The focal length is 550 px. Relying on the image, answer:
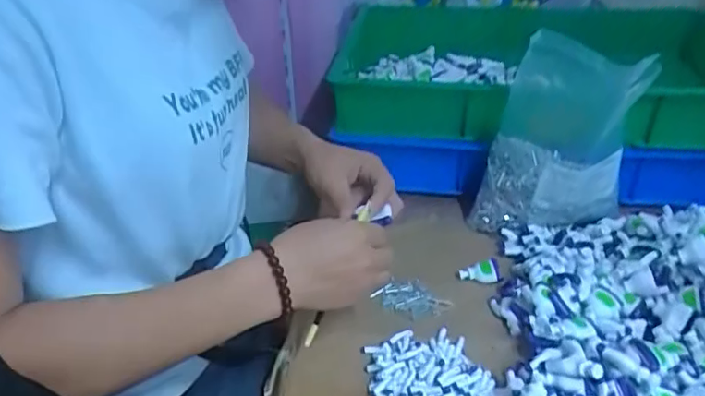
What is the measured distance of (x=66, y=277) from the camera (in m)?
0.400

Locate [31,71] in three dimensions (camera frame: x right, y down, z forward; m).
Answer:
(-0.178, -0.070, 0.301)

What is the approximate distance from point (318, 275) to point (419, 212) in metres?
0.299

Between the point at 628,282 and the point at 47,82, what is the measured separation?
0.498m

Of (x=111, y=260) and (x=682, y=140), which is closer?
(x=111, y=260)

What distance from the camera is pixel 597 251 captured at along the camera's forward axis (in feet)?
1.945

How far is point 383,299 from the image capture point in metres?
0.542

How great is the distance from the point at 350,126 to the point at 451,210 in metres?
0.175

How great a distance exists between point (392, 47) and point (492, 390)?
653 millimetres

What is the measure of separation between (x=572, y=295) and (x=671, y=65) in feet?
2.345

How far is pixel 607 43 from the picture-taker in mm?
956

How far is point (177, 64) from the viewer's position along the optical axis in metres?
0.504

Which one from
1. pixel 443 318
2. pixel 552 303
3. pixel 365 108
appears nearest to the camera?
pixel 552 303

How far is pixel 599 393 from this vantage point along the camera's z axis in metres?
0.385

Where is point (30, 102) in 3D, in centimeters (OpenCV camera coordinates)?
(-17.6, -5.3, 29.8)

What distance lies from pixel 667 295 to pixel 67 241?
0.501 meters

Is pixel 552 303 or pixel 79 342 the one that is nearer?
pixel 79 342

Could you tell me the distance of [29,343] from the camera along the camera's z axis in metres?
0.313

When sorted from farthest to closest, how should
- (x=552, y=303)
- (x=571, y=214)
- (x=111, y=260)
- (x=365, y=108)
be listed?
(x=365, y=108)
(x=571, y=214)
(x=552, y=303)
(x=111, y=260)

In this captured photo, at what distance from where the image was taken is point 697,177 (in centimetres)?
68.2

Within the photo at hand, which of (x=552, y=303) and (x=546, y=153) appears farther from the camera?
(x=546, y=153)

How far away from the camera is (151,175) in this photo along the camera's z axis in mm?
370

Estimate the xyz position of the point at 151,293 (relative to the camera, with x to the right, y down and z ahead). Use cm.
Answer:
(-13.0, 6.2, 35.4)
